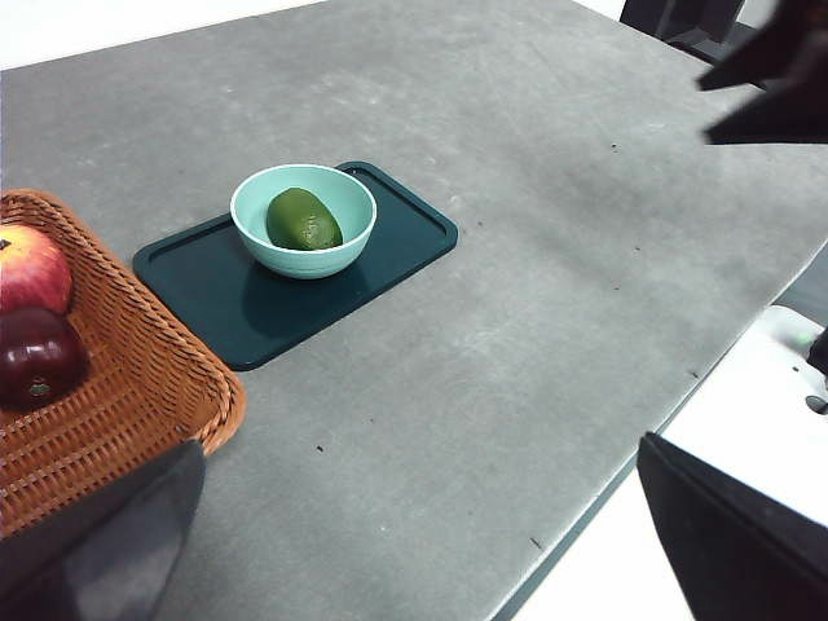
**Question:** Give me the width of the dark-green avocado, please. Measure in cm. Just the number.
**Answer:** 6

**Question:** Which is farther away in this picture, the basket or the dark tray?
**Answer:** dark tray

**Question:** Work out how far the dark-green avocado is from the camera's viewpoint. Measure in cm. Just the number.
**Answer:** 51

